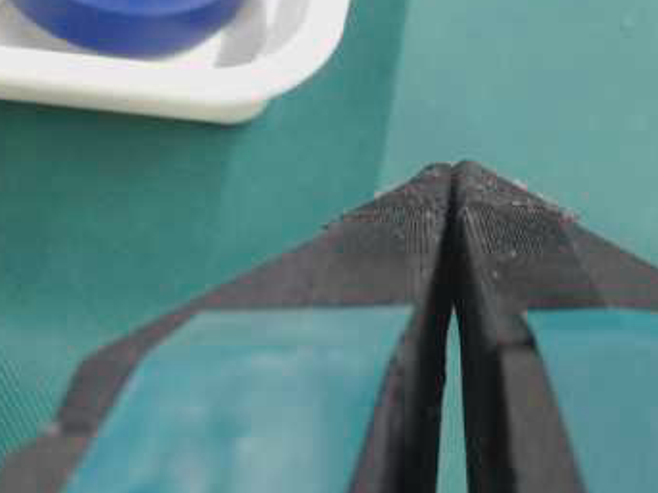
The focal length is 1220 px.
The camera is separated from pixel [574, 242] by 4.2 inches.
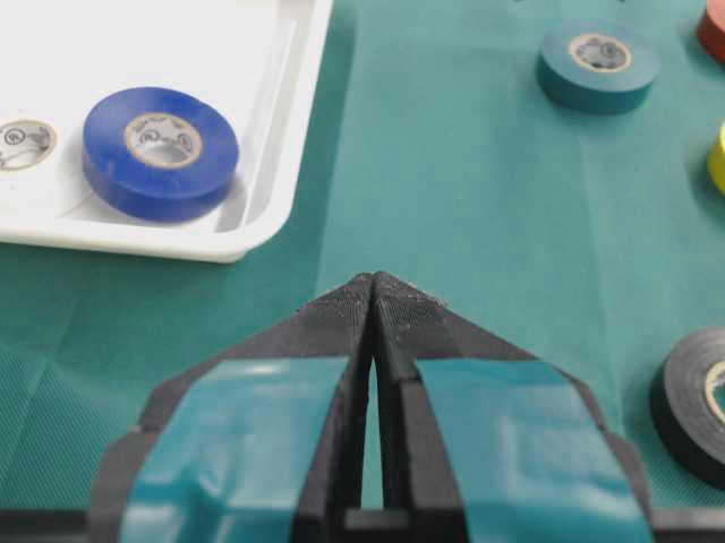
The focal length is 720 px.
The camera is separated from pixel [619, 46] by 17.7 inches.
